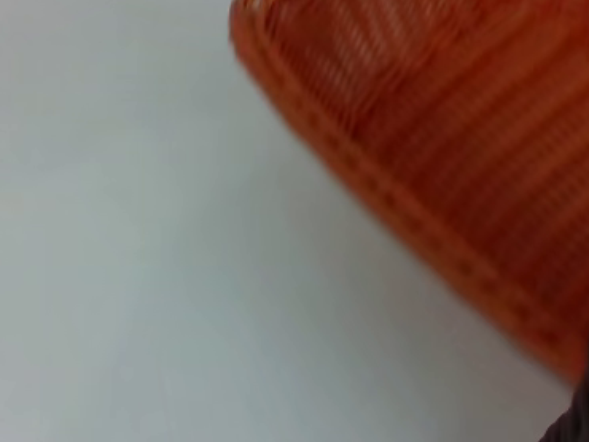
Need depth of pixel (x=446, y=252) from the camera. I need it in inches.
Approximately 13.9 inches
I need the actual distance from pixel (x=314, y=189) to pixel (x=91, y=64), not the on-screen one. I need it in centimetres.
Approximately 15.2 centimetres
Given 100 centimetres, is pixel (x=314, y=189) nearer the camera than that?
Yes
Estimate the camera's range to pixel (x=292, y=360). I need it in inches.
Approximately 17.0 inches
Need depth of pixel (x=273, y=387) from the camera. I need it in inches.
Approximately 16.8 inches
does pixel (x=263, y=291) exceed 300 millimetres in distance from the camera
Yes
